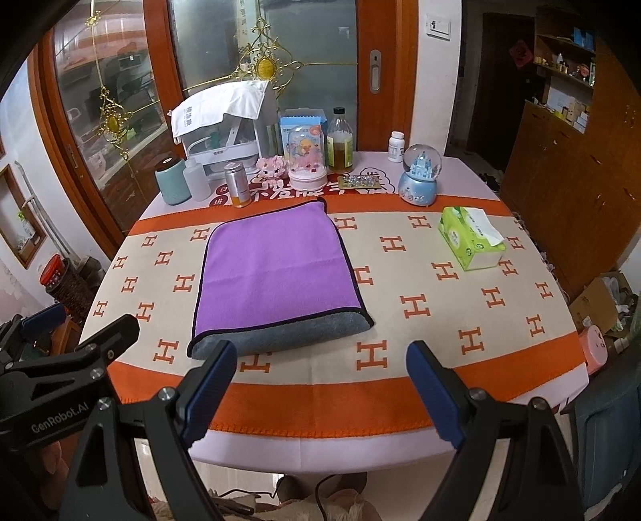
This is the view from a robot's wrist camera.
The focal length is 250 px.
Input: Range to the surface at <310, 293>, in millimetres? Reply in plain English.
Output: From where the picture was taken, the surface at <310, 293> is about 416 millimetres away.
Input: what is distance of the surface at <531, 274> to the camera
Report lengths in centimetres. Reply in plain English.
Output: The surface at <531, 274> lies at roughly 41.9 centimetres from the camera.
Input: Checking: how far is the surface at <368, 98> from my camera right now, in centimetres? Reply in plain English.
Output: The range from the camera to the surface at <368, 98> is 65.9 centimetres.
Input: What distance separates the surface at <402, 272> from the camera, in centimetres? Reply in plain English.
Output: Looking through the camera, the surface at <402, 272> is about 44.1 centimetres away.
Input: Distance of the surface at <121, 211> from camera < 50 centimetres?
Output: nope
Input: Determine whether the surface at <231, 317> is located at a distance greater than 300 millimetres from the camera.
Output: yep
